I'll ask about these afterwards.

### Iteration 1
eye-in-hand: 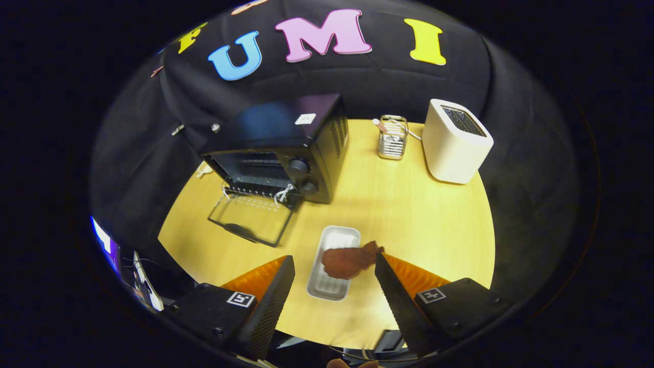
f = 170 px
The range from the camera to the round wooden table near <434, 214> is 31.1 cm.
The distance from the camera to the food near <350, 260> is 26.2 cm.
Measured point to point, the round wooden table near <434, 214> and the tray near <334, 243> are 22.4 cm apart.
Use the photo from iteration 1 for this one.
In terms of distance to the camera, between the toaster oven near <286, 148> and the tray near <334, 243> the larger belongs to the tray.

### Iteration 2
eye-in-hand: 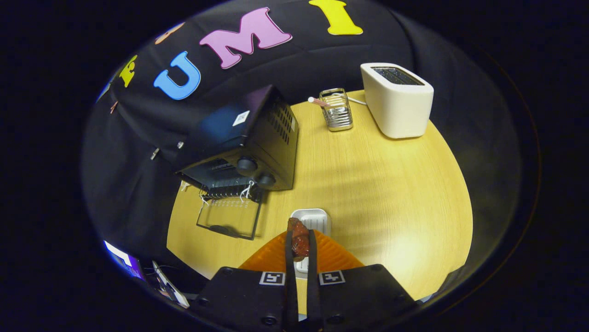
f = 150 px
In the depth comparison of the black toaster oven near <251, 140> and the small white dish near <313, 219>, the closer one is the black toaster oven.

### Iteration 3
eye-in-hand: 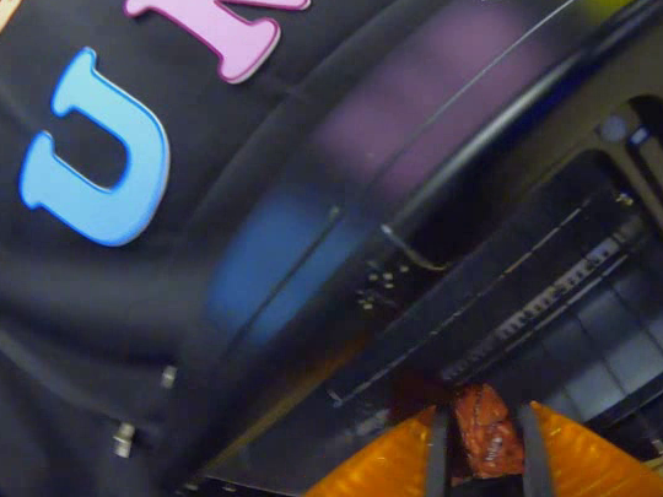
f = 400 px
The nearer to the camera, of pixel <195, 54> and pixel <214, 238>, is pixel <195, 54>.
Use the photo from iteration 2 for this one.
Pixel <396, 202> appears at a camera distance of 24.2 cm.

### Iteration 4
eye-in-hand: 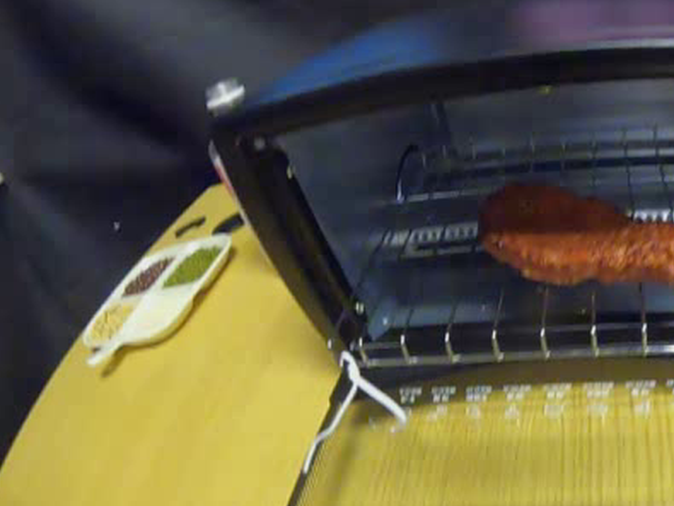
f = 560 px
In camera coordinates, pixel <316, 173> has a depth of 28.3 cm.
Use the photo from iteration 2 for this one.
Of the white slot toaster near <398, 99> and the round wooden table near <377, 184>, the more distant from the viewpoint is the round wooden table.

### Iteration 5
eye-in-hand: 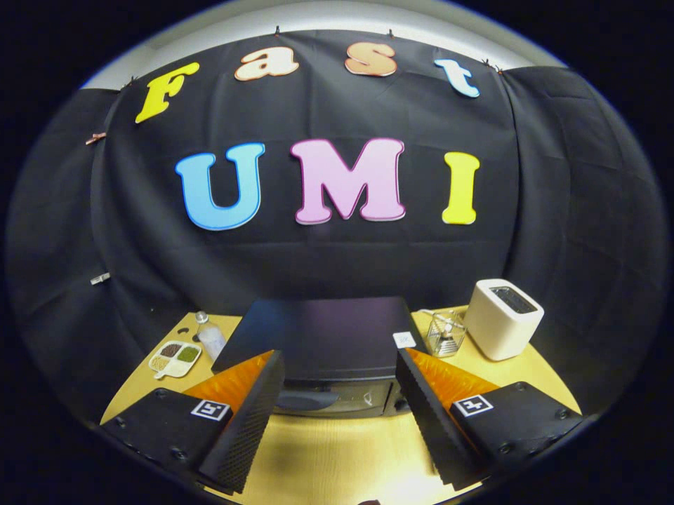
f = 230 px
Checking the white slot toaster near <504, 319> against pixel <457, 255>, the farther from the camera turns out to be pixel <457, 255>.
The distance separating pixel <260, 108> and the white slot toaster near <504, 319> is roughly 94.4 cm.

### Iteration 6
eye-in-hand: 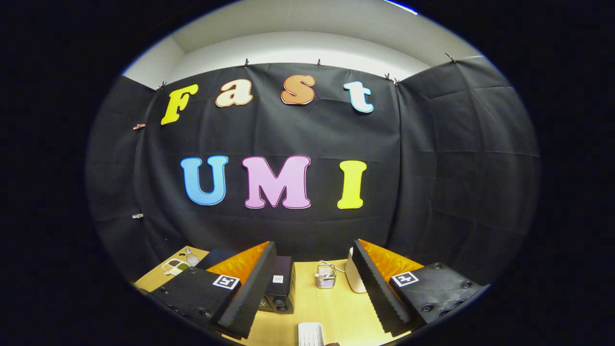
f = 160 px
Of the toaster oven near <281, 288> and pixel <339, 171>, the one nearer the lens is the toaster oven near <281, 288>.
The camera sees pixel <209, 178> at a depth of 72.9 cm.
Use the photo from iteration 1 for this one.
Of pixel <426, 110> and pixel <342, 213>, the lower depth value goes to pixel <342, 213>.
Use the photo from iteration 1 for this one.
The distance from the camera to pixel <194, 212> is 48.1 cm.
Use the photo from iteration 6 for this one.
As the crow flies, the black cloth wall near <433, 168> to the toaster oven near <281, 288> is 93.7 cm.
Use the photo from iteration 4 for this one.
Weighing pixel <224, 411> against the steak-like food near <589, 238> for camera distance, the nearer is the steak-like food near <589, 238>.
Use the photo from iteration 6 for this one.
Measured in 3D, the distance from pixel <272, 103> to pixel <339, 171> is 56.9 cm.
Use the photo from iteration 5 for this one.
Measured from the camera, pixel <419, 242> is 75.0 cm away.
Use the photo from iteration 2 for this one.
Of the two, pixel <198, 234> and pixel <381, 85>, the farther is pixel <198, 234>.
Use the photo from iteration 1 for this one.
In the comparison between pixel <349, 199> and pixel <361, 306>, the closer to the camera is pixel <361, 306>.
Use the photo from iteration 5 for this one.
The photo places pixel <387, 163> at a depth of 66.6 cm.
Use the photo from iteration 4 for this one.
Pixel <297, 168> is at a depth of 26.6 cm.
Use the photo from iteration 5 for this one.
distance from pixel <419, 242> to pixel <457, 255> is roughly 17.9 cm
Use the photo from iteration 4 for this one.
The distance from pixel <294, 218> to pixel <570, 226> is 13.2 cm.
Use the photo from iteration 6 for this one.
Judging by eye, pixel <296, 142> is 78.7 cm from the camera.
